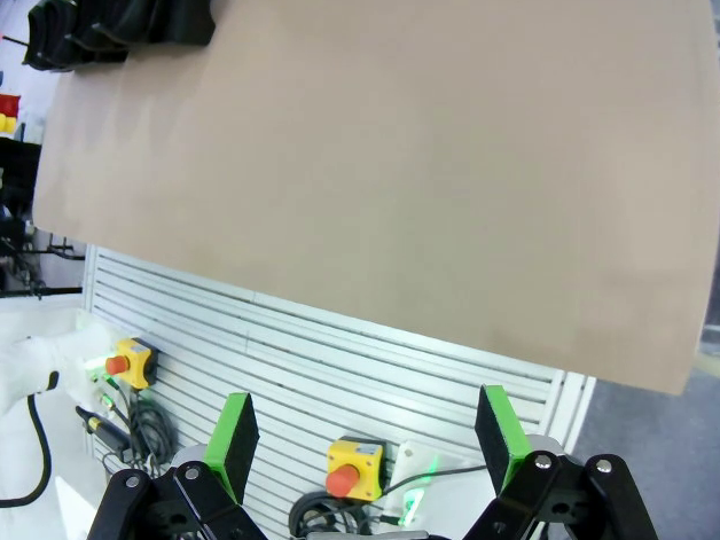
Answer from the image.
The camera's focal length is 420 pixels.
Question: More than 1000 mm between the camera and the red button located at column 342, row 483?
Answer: No.

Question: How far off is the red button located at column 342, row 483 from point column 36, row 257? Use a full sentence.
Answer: A string stretched from point column 36, row 257 to the red button located at column 342, row 483 would measure 2891 mm.

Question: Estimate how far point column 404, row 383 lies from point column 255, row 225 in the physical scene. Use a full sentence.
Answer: A straight line from point column 255, row 225 to point column 404, row 383 would be 300 mm long.

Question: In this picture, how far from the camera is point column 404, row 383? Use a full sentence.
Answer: From where the picture was taken, point column 404, row 383 is about 580 mm away.

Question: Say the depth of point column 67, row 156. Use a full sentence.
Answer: Point column 67, row 156 lies at roughly 685 mm from the camera.

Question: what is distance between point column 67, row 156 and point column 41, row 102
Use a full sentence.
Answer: The Euclidean distance from point column 67, row 156 to point column 41, row 102 measures 2556 mm.

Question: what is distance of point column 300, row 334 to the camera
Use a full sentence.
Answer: The z-distance from the camera to point column 300, row 334 is 641 mm.

